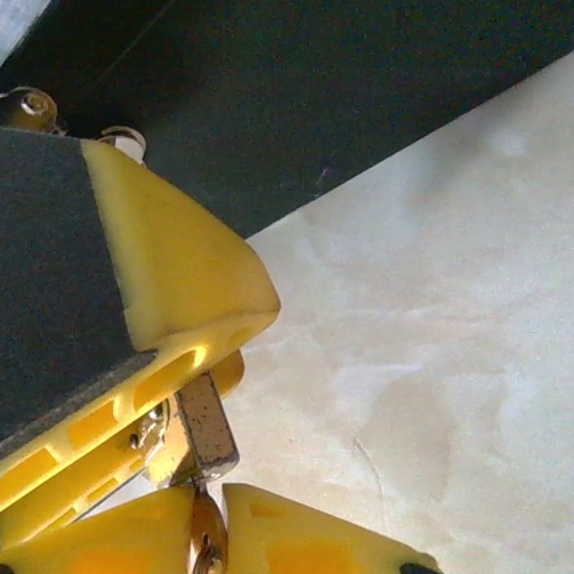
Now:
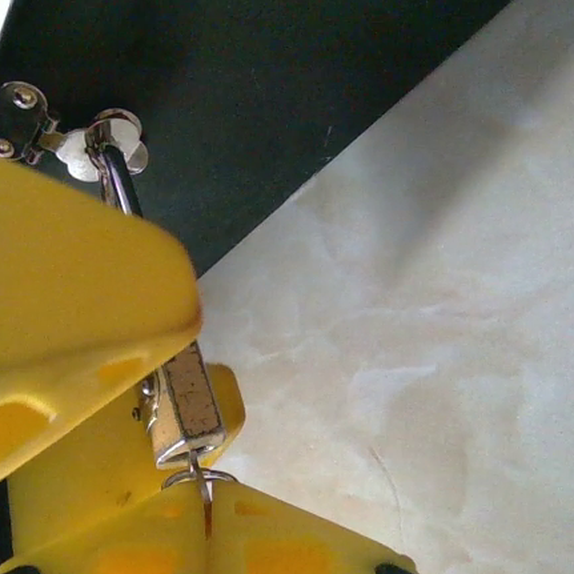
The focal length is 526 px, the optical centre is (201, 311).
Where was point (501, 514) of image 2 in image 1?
[482, 499]
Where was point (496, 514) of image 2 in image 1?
[476, 499]
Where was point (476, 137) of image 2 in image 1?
[467, 158]
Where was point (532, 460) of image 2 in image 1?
[512, 450]
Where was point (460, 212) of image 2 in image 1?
[449, 224]
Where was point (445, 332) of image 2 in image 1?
[432, 333]
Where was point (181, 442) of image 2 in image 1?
moved
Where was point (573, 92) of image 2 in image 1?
[558, 127]
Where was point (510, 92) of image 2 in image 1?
[501, 120]
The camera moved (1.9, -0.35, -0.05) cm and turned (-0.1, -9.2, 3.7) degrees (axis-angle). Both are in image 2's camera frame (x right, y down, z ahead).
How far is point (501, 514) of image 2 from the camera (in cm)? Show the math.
Same point in image 1: (482, 499)
Lens distortion: small
Corrected for the turn = (482, 499) rotated by (0.1, 9.2, -3.7) degrees = (615, 495)
Disparity in x = 615 - 501 = 114 px
Pixels from centre = 615 - 201 = 414 px
Depth = (focal length · move right - pixels from centre · move ahead) / disparity = (526 · 1.9 - 414 · (-0.05)) / 114 = (999.4 - (-20.7)) / 114 = 1020.1 / 114 = 8.9 cm
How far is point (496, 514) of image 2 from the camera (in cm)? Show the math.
Same point in image 1: (476, 499)
Lens distortion: small
Corrected for the turn = (476, 499) rotated by (0.1, 9.2, -3.7) degrees = (608, 495)
Disparity in x = 608 - 496 = 112 px
Pixels from centre = 608 - 201 = 407 px
Depth = (focal length · move right - pixels from centre · move ahead) / disparity = (526 · 1.9 - 407 · (-0.05)) / 112 = (999.4 - (-20.35)) / 112 = 1019.75 / 112 = 9.1 cm
